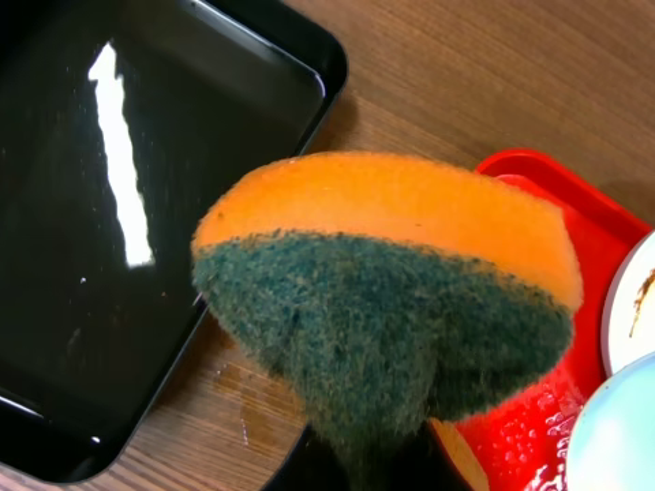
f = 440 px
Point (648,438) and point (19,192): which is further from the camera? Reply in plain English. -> Between point (648,438) and point (19,192), the object deeper in the scene is point (19,192).
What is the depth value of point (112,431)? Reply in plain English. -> From the viewpoint of this photo, point (112,431) is 25.2 centimetres away.
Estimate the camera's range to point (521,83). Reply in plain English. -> The distance between the lens and point (521,83) is 31.7 centimetres.
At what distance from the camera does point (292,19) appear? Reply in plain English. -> Measured from the camera, point (292,19) is 26.1 centimetres away.
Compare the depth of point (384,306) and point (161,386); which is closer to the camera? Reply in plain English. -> Looking at point (384,306) and point (161,386), the camera sits closer to point (384,306).
